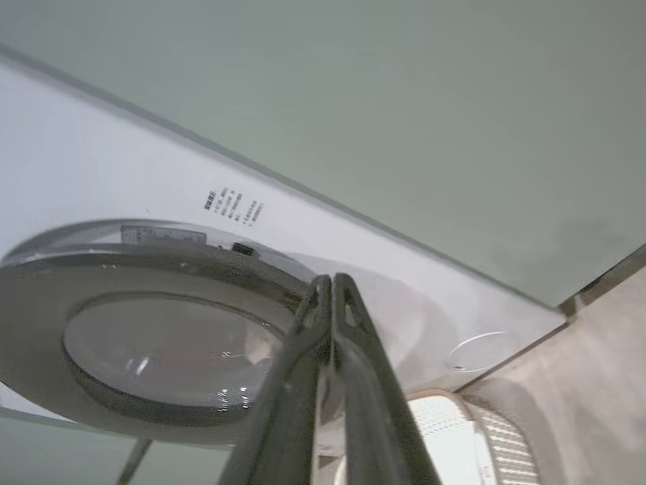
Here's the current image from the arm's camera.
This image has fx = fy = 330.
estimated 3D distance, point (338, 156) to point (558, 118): 18.7 centimetres.
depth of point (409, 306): 41.7 centimetres.
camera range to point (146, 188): 29.7 centimetres.
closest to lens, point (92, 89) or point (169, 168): Point (92, 89).
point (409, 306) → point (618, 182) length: 25.5 centimetres.
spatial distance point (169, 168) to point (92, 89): 7.6 centimetres.
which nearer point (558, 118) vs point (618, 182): Point (558, 118).
